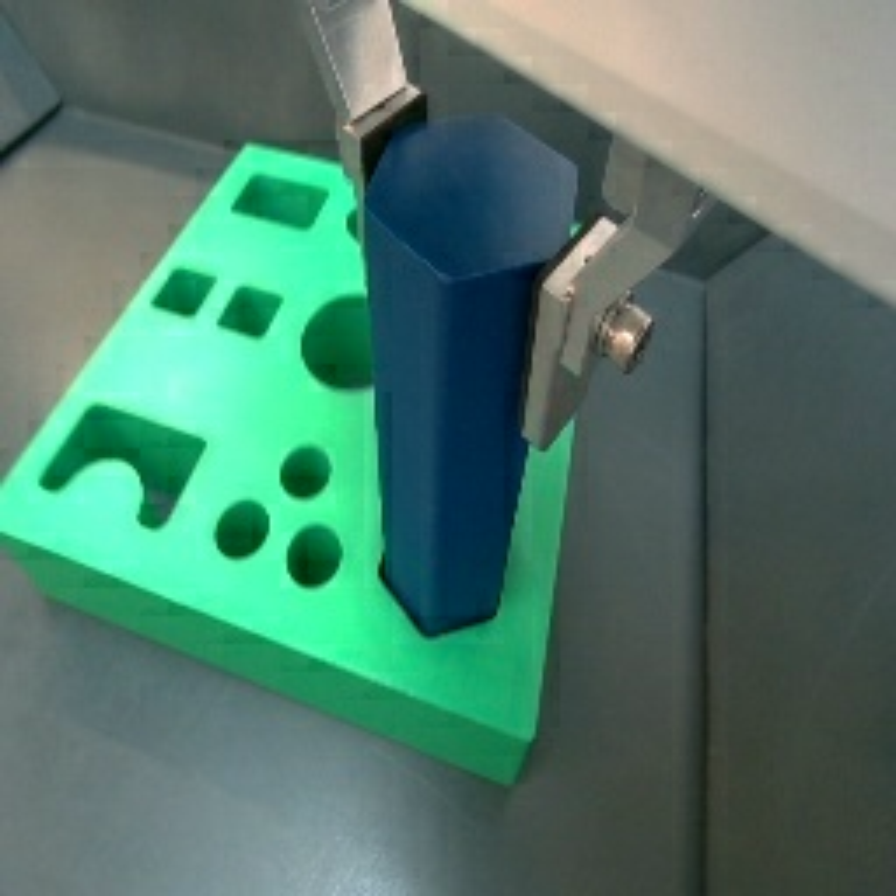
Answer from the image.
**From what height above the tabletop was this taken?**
245mm

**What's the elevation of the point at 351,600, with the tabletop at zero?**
49mm

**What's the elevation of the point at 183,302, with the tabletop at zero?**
34mm

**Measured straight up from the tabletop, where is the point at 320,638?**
49mm

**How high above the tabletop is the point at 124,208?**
0mm

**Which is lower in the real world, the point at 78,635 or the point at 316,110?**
the point at 78,635

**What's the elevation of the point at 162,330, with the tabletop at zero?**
50mm

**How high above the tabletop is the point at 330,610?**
49mm

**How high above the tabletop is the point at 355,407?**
49mm

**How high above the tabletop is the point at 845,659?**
50mm

